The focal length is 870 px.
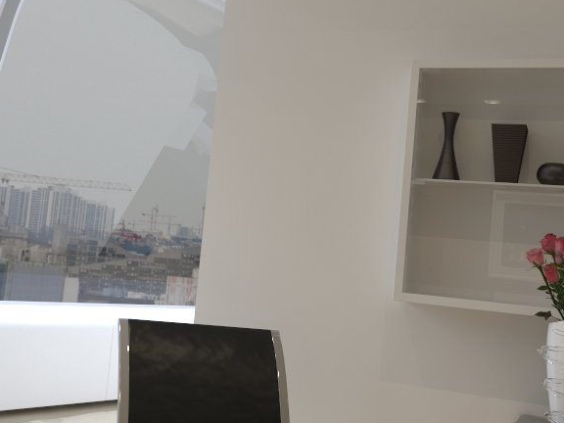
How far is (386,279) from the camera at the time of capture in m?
3.51

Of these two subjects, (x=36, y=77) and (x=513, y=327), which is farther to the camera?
(x=36, y=77)

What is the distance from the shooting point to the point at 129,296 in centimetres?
747

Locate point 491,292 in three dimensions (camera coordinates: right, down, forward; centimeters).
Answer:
(75, 29, 321)

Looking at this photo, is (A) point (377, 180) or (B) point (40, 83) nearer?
(A) point (377, 180)

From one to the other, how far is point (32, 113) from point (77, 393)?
2.07 metres

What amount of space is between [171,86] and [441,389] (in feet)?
14.0

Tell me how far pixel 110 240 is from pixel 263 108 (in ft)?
11.9

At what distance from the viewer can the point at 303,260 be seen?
3.63 metres

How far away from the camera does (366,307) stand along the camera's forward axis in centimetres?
352

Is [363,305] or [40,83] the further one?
[40,83]

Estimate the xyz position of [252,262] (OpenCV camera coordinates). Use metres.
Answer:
(-0.13, 0.22, 3.70)

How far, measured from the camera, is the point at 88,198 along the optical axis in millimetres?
6690

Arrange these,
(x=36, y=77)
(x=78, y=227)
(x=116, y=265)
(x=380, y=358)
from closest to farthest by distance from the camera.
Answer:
(x=380, y=358), (x=36, y=77), (x=78, y=227), (x=116, y=265)

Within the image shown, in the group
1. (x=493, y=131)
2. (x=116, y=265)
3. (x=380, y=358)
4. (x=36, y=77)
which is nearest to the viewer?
(x=493, y=131)

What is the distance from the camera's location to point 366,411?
349cm

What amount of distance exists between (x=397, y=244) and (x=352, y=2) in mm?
1031

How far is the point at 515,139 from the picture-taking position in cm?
322

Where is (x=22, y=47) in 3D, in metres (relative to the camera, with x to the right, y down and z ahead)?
(-1.76, -1.11, 5.73)

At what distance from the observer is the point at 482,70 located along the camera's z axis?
328 cm

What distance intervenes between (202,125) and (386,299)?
428 centimetres

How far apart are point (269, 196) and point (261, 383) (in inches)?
33.6

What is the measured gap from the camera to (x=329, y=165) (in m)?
3.63
